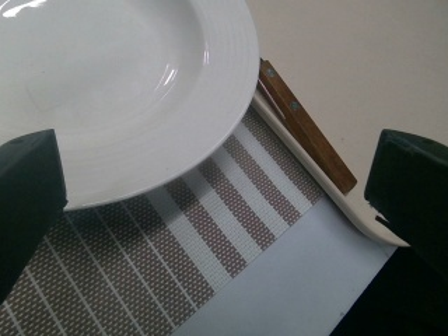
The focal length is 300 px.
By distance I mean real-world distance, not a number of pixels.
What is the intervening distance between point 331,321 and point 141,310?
98 mm

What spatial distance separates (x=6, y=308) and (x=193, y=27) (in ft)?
0.575

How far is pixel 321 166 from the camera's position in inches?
7.44

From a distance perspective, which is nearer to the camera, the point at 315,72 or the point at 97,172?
the point at 97,172

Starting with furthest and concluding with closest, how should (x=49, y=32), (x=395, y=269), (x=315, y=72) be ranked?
(x=315, y=72) → (x=395, y=269) → (x=49, y=32)

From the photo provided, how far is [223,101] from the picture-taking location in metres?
0.158

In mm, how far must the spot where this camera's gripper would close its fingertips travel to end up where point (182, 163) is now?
30

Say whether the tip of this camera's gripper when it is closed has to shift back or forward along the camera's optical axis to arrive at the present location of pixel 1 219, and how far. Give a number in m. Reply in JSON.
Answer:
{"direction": "back", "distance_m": 0.049}

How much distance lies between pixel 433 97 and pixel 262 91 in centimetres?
15.5

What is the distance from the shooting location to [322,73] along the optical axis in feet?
0.767

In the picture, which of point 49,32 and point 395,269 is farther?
point 395,269

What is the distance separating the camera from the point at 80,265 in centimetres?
13.3

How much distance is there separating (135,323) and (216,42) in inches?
6.04

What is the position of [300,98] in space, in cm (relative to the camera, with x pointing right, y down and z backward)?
(5.2, -4.8, -21.7)

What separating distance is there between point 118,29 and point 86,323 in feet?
0.543

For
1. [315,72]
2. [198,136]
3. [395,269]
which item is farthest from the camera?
[315,72]

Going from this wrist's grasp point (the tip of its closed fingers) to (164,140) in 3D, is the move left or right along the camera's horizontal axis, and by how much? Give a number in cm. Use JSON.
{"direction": "left", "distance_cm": 2.3}

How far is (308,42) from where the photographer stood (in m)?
0.243

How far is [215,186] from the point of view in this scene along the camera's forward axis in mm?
172

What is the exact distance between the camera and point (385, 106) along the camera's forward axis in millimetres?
239

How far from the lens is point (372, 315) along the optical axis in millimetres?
173

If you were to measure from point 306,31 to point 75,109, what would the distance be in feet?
0.617

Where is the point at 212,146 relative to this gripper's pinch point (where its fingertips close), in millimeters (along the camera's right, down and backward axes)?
(-1, -6, -35)

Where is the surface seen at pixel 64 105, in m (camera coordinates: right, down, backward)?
(-0.086, -0.033, -0.155)

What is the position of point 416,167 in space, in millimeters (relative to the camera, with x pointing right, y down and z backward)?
(45, 0, -75)

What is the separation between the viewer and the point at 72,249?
135mm

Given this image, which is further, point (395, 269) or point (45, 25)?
point (395, 269)
